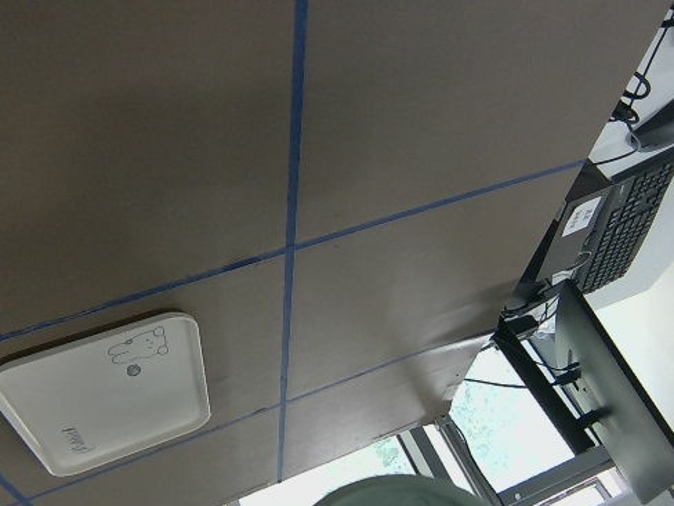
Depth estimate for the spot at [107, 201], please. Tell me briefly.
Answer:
Estimated at 528mm.
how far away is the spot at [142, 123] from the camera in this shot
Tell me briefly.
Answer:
Around 485mm.
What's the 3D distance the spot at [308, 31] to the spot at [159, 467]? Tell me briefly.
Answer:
~770mm
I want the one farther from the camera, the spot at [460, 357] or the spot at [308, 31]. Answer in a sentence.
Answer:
The spot at [460, 357] is further.
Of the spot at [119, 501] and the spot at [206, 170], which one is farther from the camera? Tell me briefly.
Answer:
Farther: the spot at [119, 501]
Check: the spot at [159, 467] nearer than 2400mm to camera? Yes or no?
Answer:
yes
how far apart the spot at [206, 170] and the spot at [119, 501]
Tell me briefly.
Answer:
Around 729mm, point to point.
